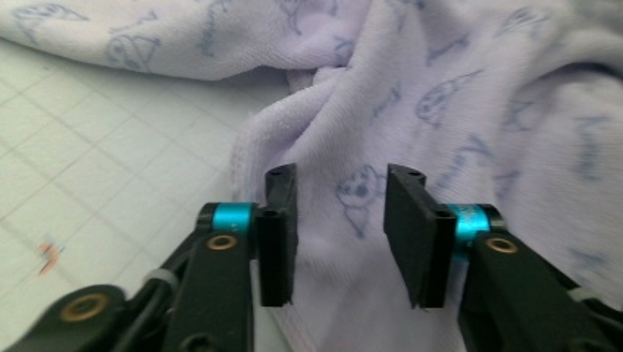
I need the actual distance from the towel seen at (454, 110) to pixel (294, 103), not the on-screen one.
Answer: 70 mm
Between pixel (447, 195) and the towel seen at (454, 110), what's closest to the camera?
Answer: pixel (447, 195)
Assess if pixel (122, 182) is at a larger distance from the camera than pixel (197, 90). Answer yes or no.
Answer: no
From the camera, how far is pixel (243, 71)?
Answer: 149 mm
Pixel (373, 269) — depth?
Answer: 96 mm
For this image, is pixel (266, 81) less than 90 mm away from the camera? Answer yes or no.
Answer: no
